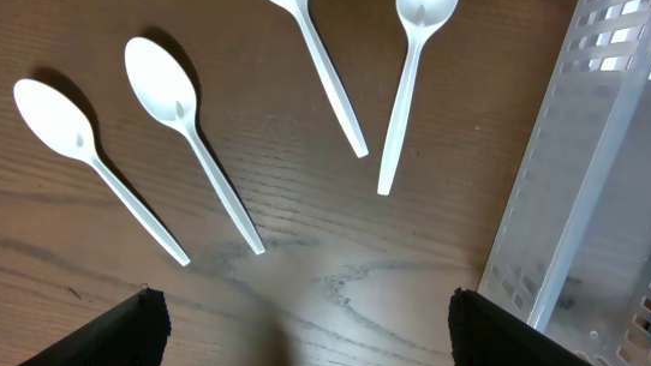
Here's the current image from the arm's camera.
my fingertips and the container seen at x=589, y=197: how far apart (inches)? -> 6.2
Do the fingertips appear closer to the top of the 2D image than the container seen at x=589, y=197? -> no
